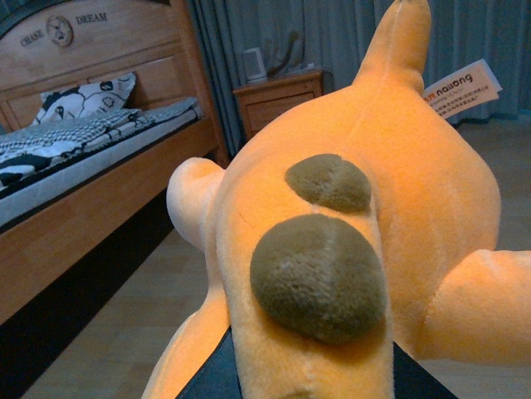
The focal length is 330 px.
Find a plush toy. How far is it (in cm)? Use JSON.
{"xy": [348, 166], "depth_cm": 7.3}
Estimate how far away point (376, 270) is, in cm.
6.4
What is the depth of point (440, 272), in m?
0.109
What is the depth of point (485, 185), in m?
0.132
